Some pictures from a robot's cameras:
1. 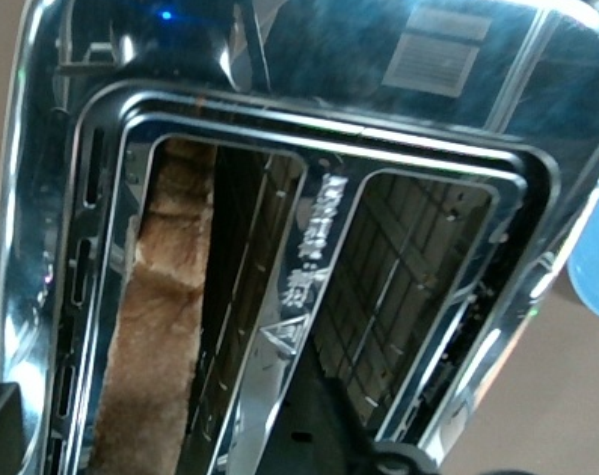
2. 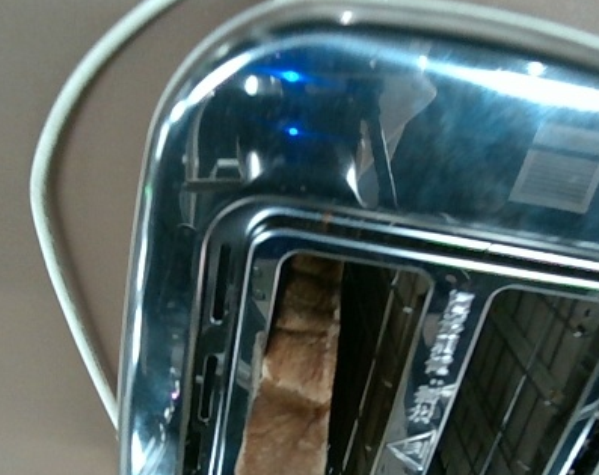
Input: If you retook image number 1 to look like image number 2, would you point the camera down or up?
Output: Up
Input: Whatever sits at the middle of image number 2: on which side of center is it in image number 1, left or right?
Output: Left
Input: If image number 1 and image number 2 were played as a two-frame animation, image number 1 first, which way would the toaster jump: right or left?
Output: Right
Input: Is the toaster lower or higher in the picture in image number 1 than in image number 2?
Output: Higher
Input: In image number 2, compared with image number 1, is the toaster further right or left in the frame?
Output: Right
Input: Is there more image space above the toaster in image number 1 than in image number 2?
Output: No
